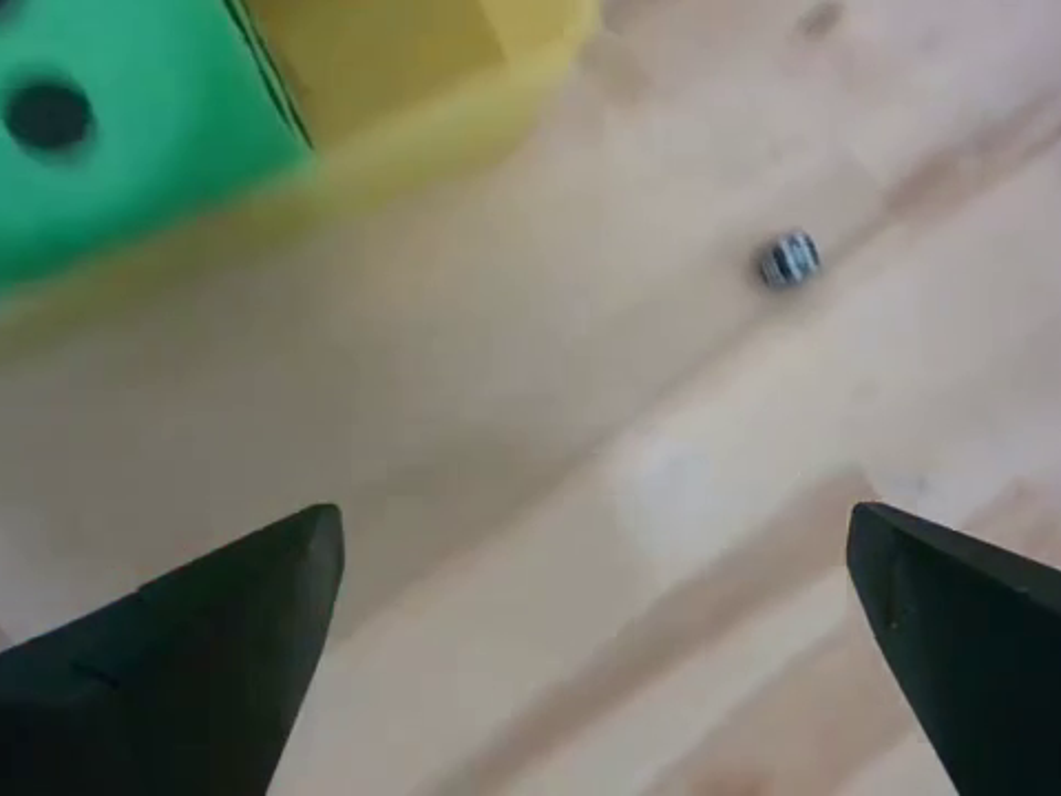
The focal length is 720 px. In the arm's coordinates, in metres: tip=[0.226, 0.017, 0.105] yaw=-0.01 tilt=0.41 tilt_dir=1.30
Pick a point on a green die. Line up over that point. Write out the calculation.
Green die: at (49, 122)
Spot straight below the gripper: (524, 482)
Offset right in the picture ≈ -0.102 m
Offset up in the picture ≈ 0.076 m
Picture right, in the arm's axes = (cos(yaw), sin(yaw)) = (cos(-0.01), sin(-0.01)) = (1.000, -0.010)
Picture up, in the arm's axes = (-sin(yaw), cos(yaw)) = (0.010, 1.000)
Move = offset right × picture right + offset up × picture up = -0.102 × (1.000, -0.010) + 0.076 × (0.010, 1.000) = (-0.101, 0.077) m
Target = tip + move = (0.226, 0.017) + (-0.101, 0.077) = (0.125, 0.094) m
Length of the move = √((-0.101)² + 0.077²) = 0.127 m
Lined up before the move (within 0.02 m)? 0.127 ≥ 0.02, so no
